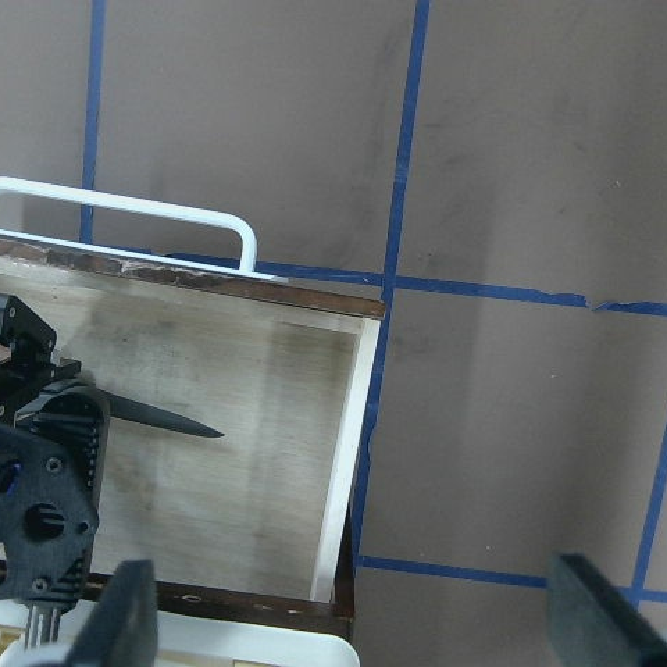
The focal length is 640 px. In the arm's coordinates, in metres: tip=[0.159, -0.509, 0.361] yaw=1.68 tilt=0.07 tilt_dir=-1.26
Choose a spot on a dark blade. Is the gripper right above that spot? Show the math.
Dark blade: pixel (124, 409)
Where the gripper would land: (345, 398)
Offset right in the picture ≈ -0.136 m
Offset up in the picture ≈ -0.012 m
Picture right, in the arm's axes = (cos(yaw), sin(yaw)) = (cos(1.68), sin(1.68)) = (-0.109, 0.994)
Picture up, in the arm's axes = (-sin(yaw), cos(yaw)) = (-0.994, -0.109)
Move = offset right × picture right + offset up × picture up = -0.136 × (-0.109, 0.994) + (-0.012) × (-0.994, -0.109) = (0.027, -0.134) m
Goal = tip + move = (0.159, -0.509) + (0.027, -0.134) = (0.186, -0.643) m
Length of the move = √(0.027² + (-0.134)²) = 0.137 m
Lined up (within 0.02 m)? 0.137 ≥ 0.02, so no
